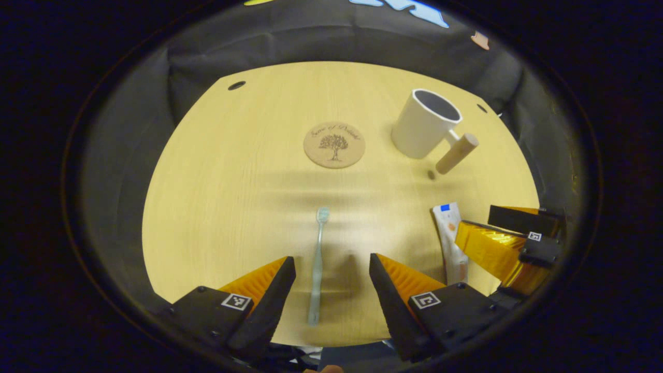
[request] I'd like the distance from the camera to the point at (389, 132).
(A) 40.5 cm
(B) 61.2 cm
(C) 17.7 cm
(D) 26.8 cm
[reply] D
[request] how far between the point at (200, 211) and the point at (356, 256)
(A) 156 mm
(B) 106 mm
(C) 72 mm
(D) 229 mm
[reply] D
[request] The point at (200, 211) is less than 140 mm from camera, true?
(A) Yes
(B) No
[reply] B
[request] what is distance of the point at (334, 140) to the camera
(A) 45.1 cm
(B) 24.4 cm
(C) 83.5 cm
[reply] B
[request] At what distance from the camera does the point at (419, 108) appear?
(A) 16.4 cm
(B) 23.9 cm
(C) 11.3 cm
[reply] A
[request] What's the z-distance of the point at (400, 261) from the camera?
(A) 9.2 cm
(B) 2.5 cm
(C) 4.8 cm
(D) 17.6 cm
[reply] D
